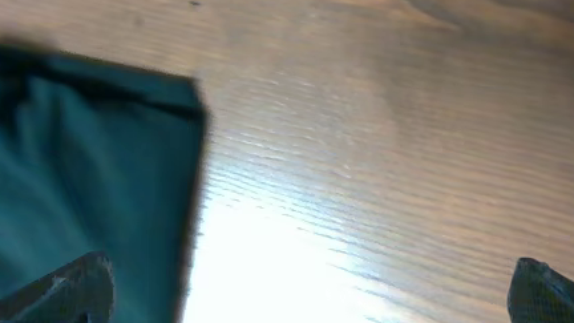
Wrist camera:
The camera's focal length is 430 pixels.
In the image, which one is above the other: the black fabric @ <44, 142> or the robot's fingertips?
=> the black fabric @ <44, 142>
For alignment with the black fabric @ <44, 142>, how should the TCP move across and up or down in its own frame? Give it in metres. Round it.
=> left 0.17 metres; down 0.05 metres
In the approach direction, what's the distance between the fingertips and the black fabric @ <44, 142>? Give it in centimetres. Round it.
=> approx. 17 centimetres
